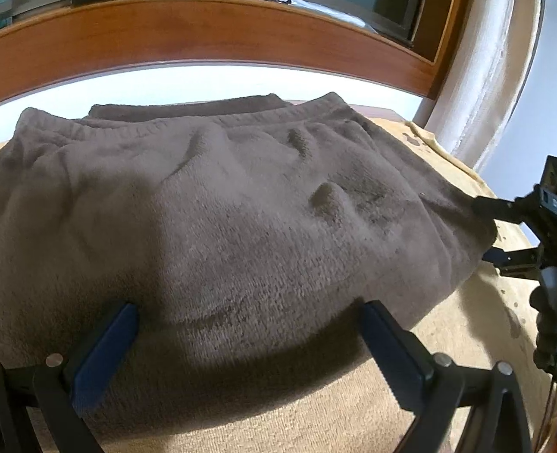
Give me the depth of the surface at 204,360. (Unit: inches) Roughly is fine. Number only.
4
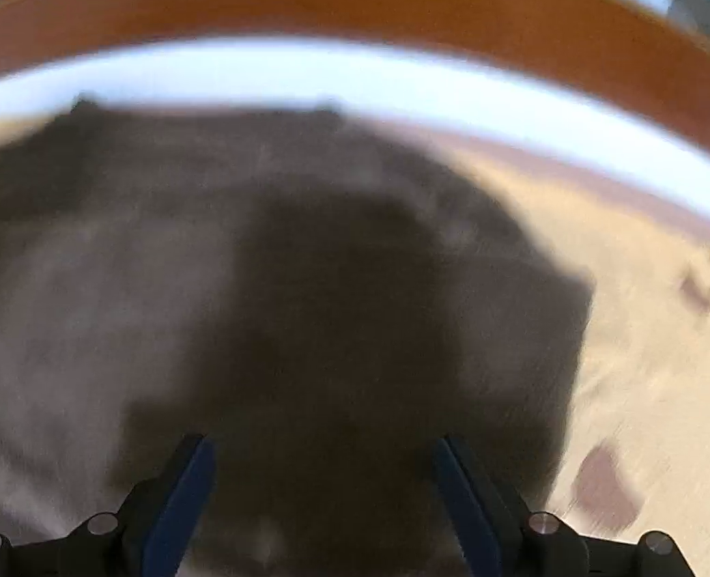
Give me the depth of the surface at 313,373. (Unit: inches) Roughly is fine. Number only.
7
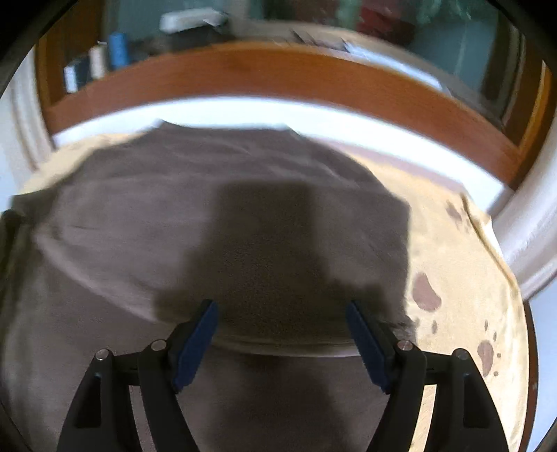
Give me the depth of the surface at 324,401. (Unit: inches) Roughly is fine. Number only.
5
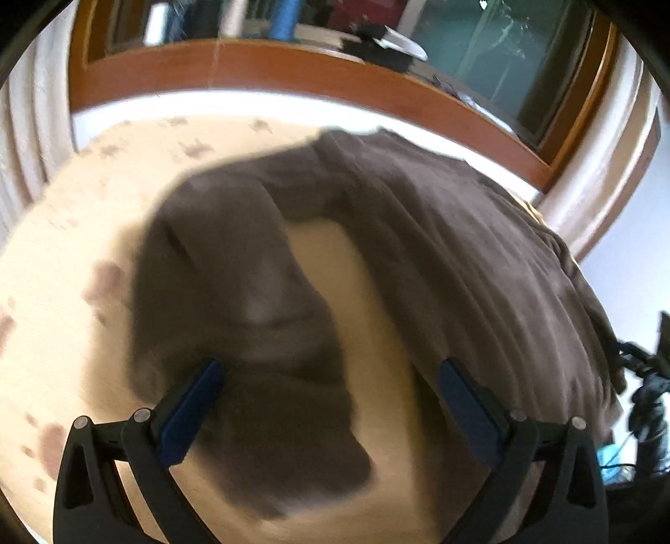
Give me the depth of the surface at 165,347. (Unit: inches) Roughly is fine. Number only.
4
